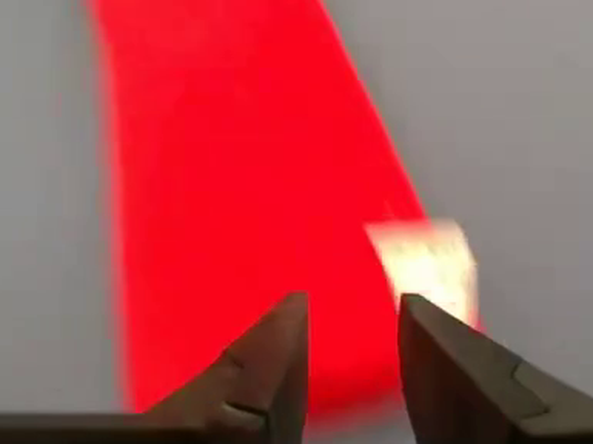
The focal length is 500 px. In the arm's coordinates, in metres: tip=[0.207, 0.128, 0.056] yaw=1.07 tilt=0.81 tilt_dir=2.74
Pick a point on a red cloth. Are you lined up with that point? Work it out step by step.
Red cloth: pixel (257, 170)
Where the gripper would land, going straight down: (363, 368)
Offset right in the picture ≈ -0.041 m
Offset up in the picture ≈ 0.084 m
Picture right, in the arm's axes = (cos(yaw), sin(yaw)) = (cos(1.07), sin(1.07)) = (0.480, 0.877)
Picture up, in the arm's axes = (-sin(yaw), cos(yaw)) = (-0.877, 0.480)
Move = offset right × picture right + offset up × picture up = -0.041 × (0.480, 0.877) + 0.084 × (-0.877, 0.480) = (-0.093, 0.004) m
Target = tip + move = (0.207, 0.128) + (-0.093, 0.004) = (0.114, 0.132) m
Length of the move = √((-0.093)² + 0.004²) = 0.093 m
Lined up (within 0.02 m)? 0.093 ≥ 0.02, so no
